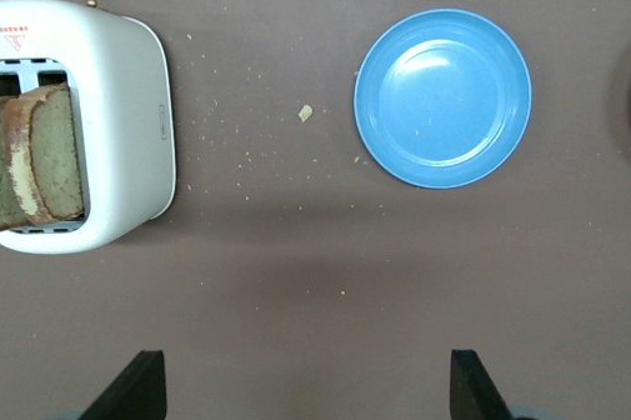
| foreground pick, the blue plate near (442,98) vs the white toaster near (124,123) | the white toaster |
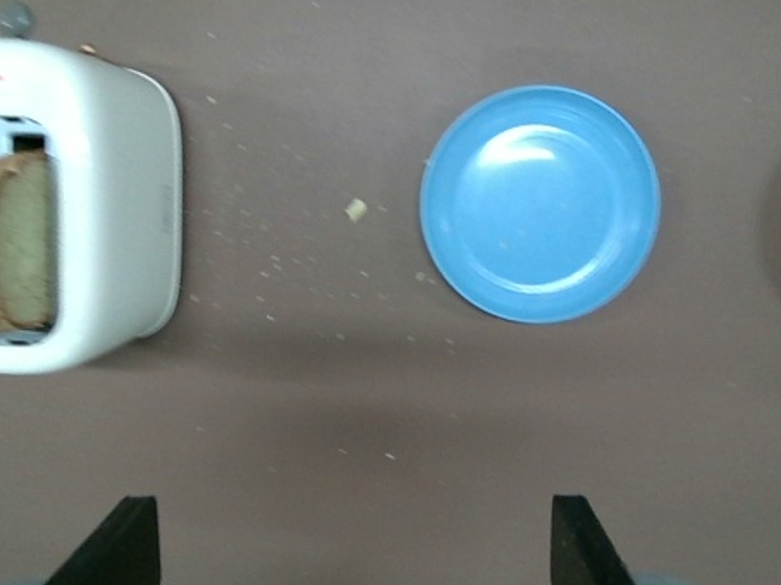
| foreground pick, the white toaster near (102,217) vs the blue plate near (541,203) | the white toaster |
